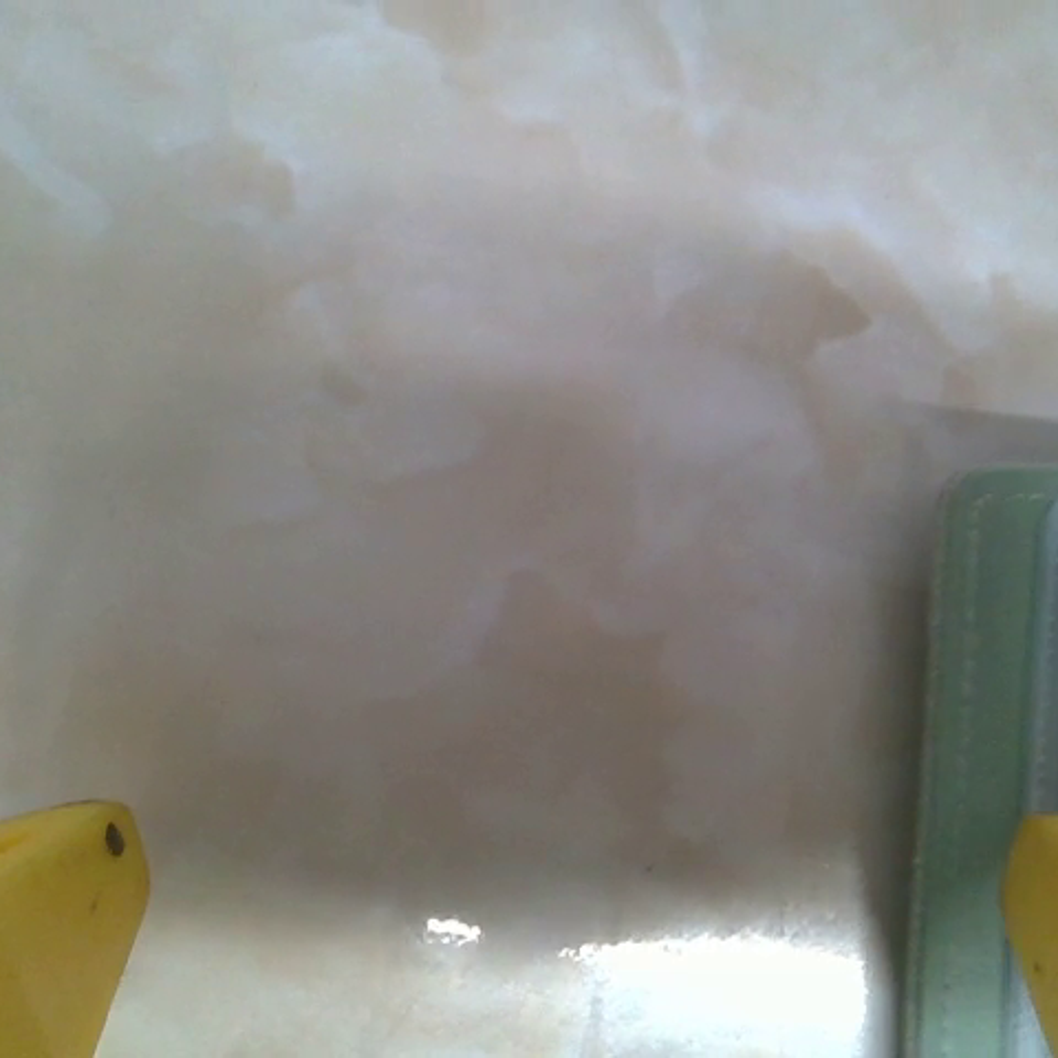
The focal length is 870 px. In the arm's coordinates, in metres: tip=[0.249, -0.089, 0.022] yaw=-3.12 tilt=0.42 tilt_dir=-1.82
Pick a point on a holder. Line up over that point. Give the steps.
Holder: at (979, 730)
Where the gripper would land: (562, 811)
Gap right in the image: about 0.049 m
Gap up in the image: about 0.011 m
Image right, in the arm's axes = (cos(yaw), sin(yaw)) = (cos(-3.12), sin(-3.12)) = (-1.000, -0.022)
Image up, in the arm's axes = (-sin(yaw), cos(yaw)) = (0.022, -1.000)
Move = gap right * image right + gap up * image up = 0.049 * (-1.000, -0.022) + 0.011 * (0.022, -1.000) = (-0.049, -0.012) m
Target = tip + move = (0.249, -0.089) + (-0.049, -0.012) = (0.200, -0.101) m
Distance to move = sqrt((-0.049)^2 + (-0.012)^2) = 0.050 m
Lined up to begin with (within 0.02 m)? 0.050 >= 0.02, so no
